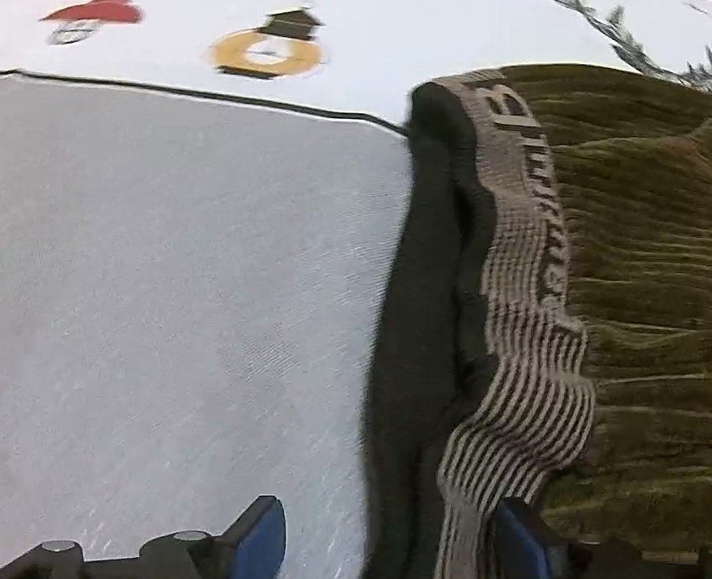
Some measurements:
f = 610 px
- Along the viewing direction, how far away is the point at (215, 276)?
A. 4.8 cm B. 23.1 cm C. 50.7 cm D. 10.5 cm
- B
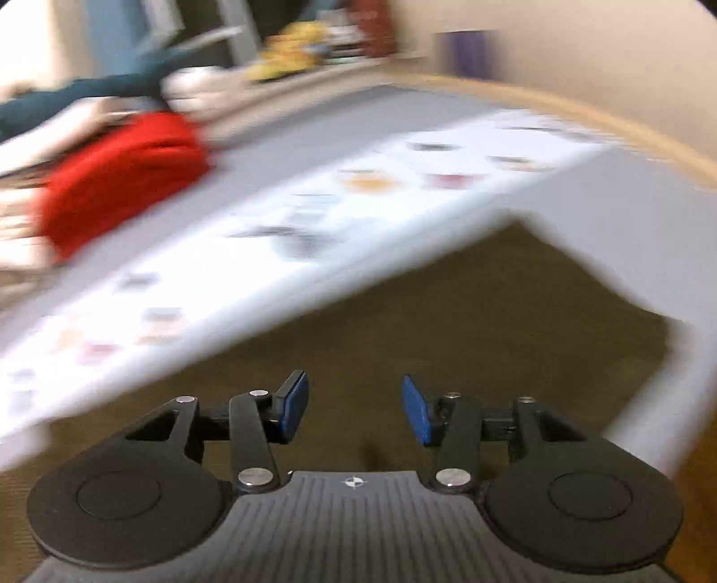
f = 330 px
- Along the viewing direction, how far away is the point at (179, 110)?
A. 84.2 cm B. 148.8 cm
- A
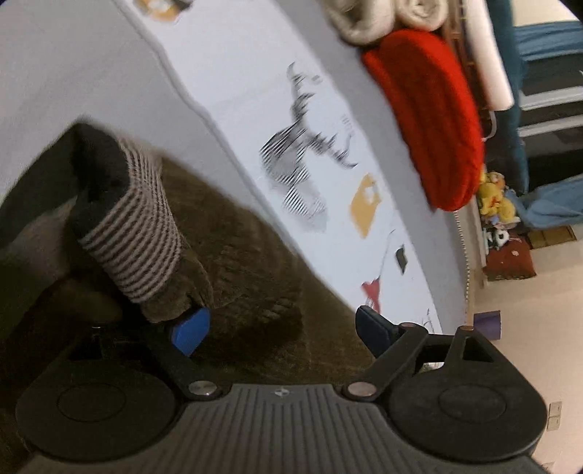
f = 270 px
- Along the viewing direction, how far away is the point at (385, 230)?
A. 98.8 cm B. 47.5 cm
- B
